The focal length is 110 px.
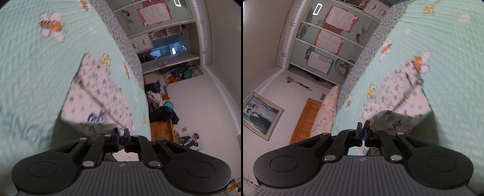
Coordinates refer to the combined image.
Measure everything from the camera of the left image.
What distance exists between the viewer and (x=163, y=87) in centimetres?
247.0

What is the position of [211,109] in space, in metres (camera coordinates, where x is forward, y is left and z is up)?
(1.786, -1.862, -0.093)

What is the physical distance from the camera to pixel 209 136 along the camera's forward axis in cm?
153.9

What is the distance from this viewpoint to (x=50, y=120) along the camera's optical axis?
0.201 metres

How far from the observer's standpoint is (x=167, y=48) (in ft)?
13.485

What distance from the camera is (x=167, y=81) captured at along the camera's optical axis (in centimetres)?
275.9

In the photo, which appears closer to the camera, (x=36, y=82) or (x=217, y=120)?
(x=36, y=82)

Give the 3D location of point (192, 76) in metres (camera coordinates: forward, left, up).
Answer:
(2.511, -1.872, 0.753)

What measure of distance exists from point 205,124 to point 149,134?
62.52 inches

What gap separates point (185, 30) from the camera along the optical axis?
203.7 centimetres

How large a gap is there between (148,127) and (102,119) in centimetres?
66.4

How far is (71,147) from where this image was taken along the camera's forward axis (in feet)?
0.264

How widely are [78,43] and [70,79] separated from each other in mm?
167

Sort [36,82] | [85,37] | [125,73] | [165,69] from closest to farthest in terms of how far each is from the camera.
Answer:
[36,82], [85,37], [125,73], [165,69]

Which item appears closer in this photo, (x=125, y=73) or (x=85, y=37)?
(x=85, y=37)

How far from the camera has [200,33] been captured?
1764 mm

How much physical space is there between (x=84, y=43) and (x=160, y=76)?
2.867 m
